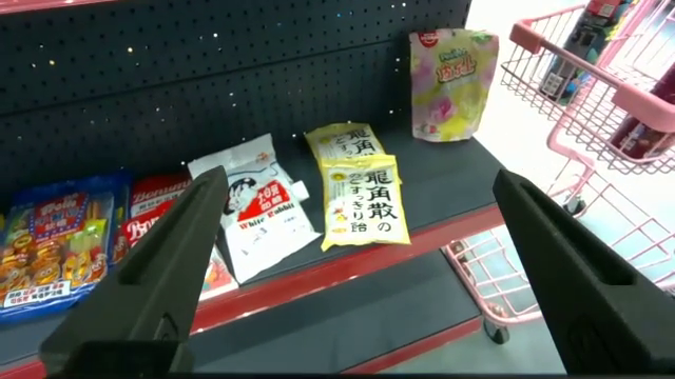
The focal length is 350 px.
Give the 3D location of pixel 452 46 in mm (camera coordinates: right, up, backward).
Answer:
(205, 267, -609)

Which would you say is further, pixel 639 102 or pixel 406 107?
pixel 406 107

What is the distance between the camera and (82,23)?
442 millimetres

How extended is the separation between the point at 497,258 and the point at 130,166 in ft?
3.420

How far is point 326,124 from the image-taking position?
692mm

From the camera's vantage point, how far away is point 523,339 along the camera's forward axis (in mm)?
926

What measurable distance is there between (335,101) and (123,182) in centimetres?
40.1

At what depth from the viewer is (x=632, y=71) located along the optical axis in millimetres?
723

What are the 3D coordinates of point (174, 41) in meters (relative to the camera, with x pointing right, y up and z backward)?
(-0.234, 0.225, -0.493)

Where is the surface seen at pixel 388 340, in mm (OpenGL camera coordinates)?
(120, -335, -807)

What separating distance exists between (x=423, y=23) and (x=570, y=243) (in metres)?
0.623

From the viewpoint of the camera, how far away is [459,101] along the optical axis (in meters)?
0.641

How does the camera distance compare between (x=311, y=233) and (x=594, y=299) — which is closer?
(x=594, y=299)

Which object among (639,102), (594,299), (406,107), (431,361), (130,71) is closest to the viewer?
(594,299)

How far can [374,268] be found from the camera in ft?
1.725

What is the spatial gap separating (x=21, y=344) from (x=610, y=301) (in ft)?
1.919

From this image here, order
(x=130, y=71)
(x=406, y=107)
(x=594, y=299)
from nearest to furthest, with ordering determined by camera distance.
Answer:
1. (x=594, y=299)
2. (x=130, y=71)
3. (x=406, y=107)

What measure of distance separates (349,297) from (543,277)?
31.65 inches

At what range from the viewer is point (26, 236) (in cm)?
49.8

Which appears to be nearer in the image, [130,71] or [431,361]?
[130,71]

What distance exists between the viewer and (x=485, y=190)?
23.69 inches

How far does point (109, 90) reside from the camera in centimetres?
50.5

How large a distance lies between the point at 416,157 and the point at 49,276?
595mm
